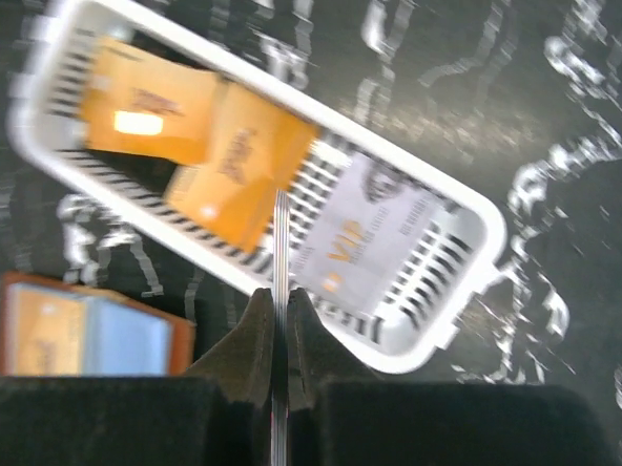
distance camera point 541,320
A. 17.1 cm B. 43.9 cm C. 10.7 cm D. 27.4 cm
D
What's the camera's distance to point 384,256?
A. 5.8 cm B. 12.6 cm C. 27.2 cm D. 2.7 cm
C
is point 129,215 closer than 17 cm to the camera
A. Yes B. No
B
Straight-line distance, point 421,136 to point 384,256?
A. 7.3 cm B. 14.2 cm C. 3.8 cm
A
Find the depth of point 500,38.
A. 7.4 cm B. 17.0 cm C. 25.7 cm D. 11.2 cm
C
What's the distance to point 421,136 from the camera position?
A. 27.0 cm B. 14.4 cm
A
